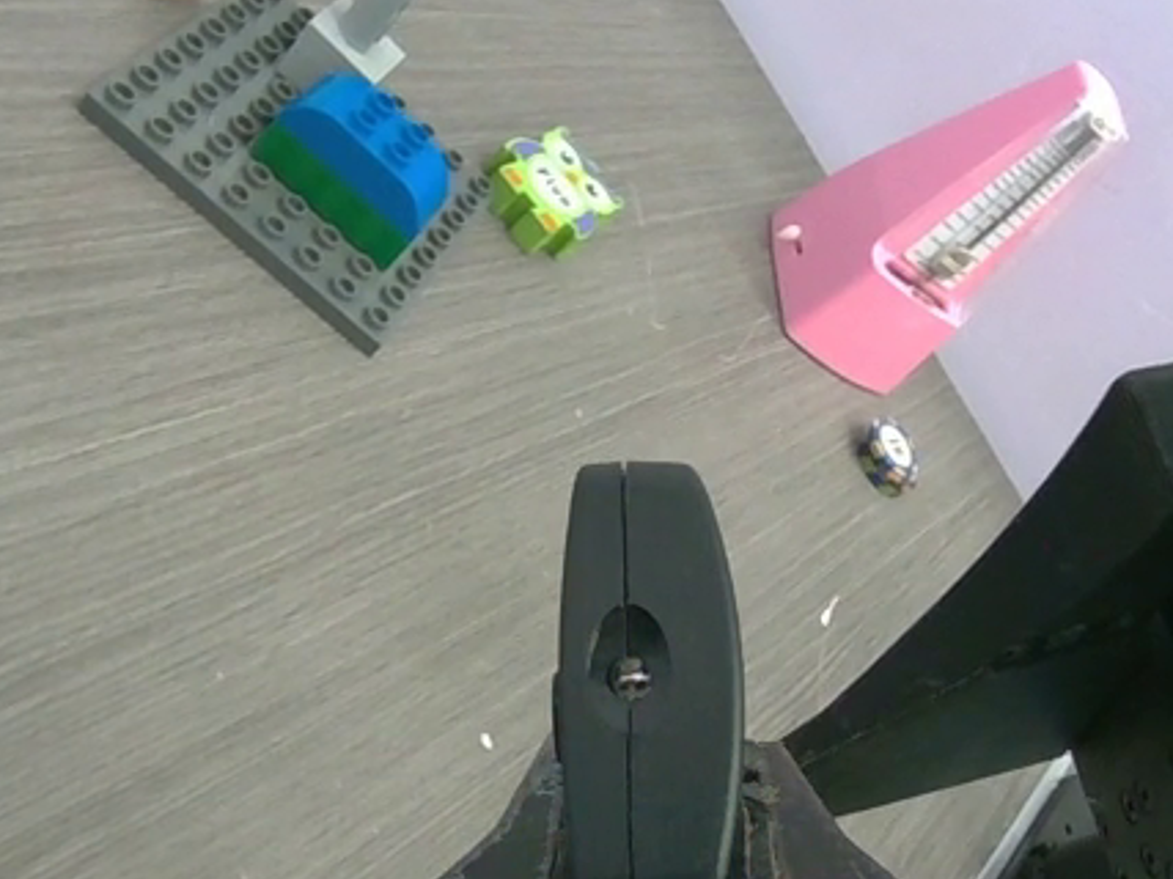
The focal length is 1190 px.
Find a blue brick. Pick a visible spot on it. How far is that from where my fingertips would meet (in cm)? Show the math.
Where the fingertips would meet: pixel (672, 754), depth ≈ 14.9 cm
Blue brick: pixel (369, 144), depth ≈ 43.0 cm
Forward = object depth - fingertip depth = 43.0 - 14.9 = 28.1 cm
Right of the fingertips ≈ -11.6 cm
Down from the fingertips ≈ -18.7 cm
Total distance = √(forward² + right² + down²) = √(28.1² + (-11.6)² + (-18.7)²) = 35.7 cm
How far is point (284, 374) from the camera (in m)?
0.423
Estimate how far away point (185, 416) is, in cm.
38.7
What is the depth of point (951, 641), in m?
0.191
